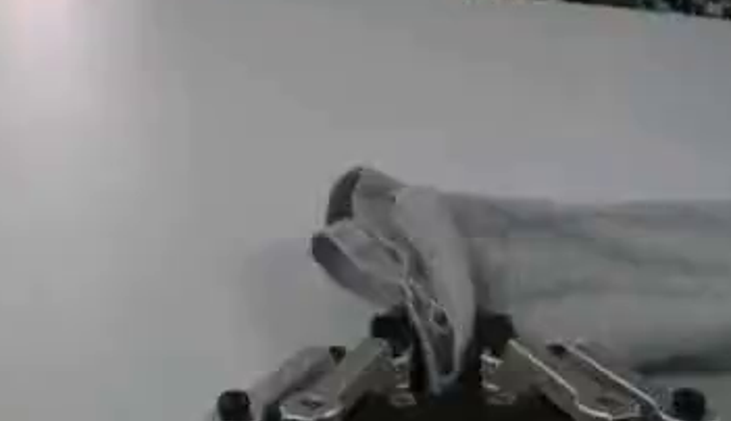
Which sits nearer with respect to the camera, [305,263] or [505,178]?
[305,263]

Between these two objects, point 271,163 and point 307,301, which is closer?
point 307,301

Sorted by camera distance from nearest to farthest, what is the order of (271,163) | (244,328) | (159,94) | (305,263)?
(244,328) → (305,263) → (271,163) → (159,94)

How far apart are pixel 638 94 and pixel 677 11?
1143 millimetres

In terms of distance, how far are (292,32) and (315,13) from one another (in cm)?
4.3

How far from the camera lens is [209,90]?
14.25 inches

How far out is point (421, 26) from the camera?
0.485 meters

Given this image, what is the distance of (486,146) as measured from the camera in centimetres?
34.6

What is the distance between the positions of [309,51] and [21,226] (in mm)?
215

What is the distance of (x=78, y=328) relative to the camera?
0.217 metres

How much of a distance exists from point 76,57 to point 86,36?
31 mm

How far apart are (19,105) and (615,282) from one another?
276 mm

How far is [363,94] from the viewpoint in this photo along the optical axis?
0.379 metres

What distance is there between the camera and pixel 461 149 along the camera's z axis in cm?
34.1

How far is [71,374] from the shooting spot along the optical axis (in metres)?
0.203

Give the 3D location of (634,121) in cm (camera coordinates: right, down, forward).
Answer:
(15.8, -5.2, 39.5)

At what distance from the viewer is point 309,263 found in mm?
255

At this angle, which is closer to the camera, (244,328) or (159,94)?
(244,328)

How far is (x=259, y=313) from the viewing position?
232mm

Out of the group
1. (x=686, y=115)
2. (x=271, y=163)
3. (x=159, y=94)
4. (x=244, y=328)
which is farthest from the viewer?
(x=686, y=115)

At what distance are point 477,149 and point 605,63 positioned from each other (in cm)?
18.1

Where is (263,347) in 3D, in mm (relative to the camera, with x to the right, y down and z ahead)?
(-32, 42, 220)

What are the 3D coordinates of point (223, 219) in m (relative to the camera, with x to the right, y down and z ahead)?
(-0.055, 0.003, 0.272)
